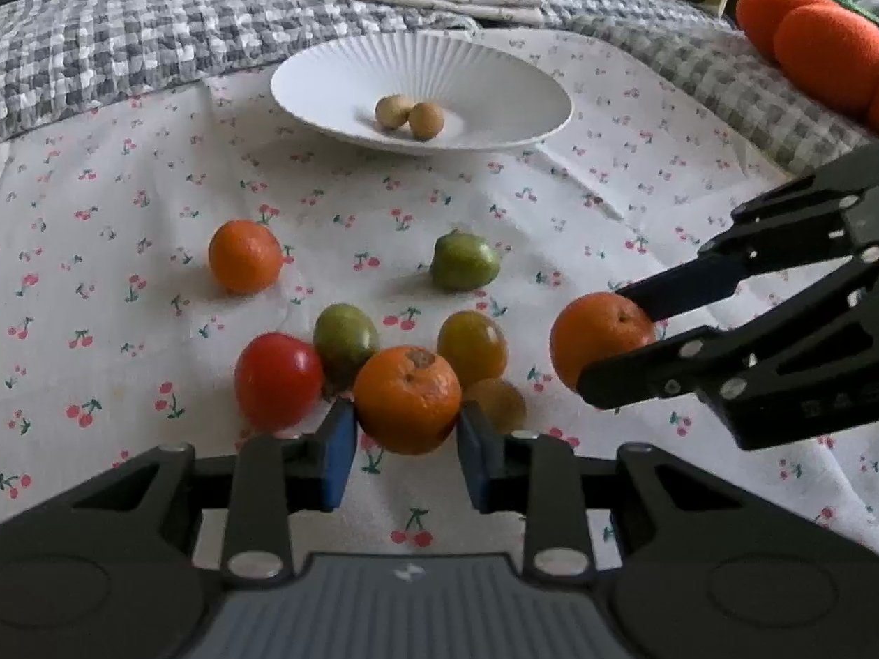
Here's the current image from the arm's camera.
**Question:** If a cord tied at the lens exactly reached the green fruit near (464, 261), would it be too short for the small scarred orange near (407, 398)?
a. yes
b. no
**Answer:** b.

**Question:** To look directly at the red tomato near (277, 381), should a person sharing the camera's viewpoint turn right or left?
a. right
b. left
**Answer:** b.

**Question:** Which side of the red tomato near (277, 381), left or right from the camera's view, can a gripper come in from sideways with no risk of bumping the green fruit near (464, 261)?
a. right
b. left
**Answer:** b.

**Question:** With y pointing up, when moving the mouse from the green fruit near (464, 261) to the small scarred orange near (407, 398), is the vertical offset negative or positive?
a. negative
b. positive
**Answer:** a.

